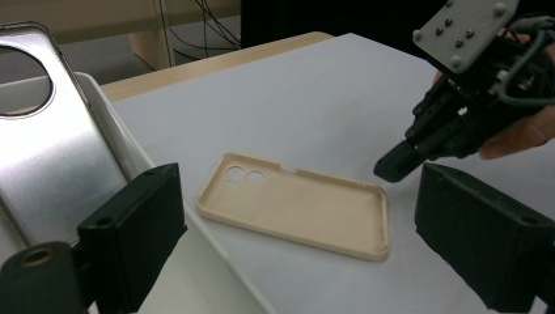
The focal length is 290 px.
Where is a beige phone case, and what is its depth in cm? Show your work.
Location: (295, 202)
Opposite edges: (207, 181), (388, 227)
Size in pixels = sqrt((388 - 207)^2 + (227 - 181)^2) = 187 px
Physical size ≈ 17.0 cm
Distance = focal length * physical size / size in pixels = 290 * 17.0 / 187 = 26.4 cm
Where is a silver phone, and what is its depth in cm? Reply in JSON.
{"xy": [46, 149], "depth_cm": 21.6}
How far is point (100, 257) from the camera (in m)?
0.062
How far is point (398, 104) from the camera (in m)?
0.430
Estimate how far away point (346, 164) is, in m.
0.315
